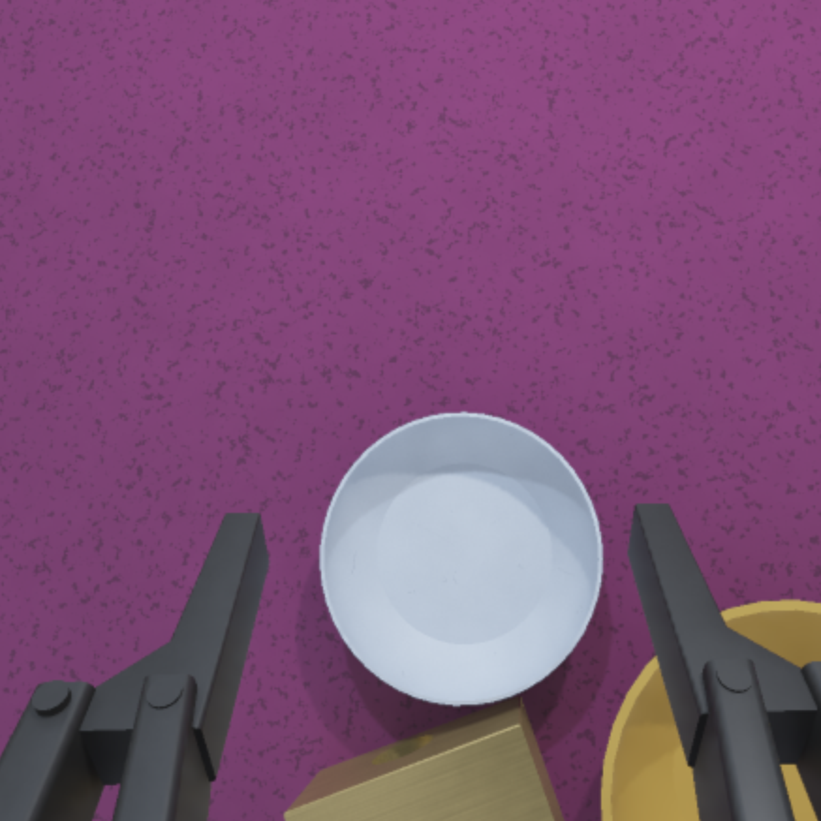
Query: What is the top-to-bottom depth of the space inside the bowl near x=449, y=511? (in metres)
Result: Roughly 0.02 m
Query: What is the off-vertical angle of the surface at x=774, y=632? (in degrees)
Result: Roughly 37 degrees
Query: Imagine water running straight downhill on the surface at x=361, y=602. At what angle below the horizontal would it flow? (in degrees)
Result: Roughly 42 degrees
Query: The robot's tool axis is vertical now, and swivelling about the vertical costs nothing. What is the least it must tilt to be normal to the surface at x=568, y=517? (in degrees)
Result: Roughly 42 degrees
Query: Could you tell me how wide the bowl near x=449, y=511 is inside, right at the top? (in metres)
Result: Roughly 0.10 m
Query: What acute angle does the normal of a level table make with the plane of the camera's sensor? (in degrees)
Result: Roughly 78 degrees
